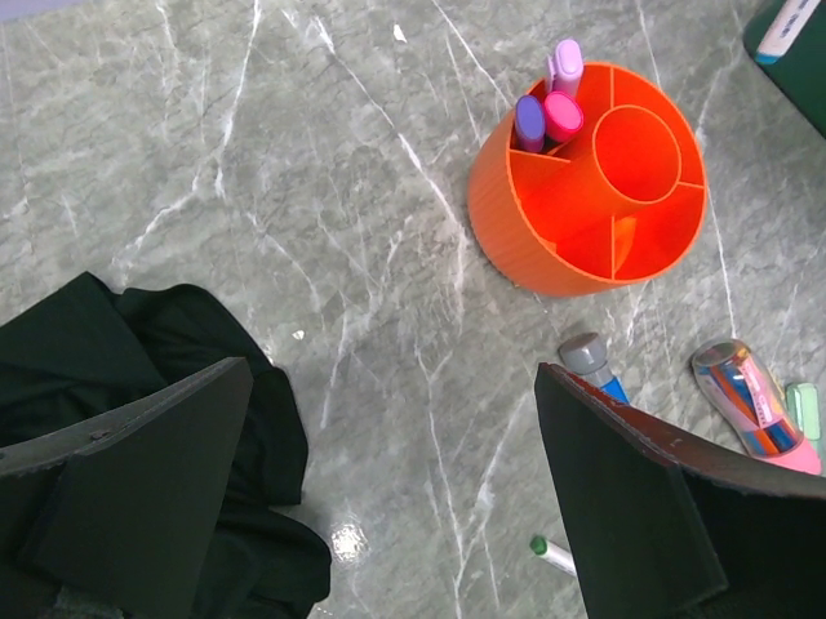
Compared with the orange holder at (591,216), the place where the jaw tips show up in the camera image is lower.
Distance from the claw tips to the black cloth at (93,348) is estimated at 22.4 centimetres.
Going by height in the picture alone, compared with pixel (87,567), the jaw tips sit higher.
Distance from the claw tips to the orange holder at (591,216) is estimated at 22.6 centimetres.
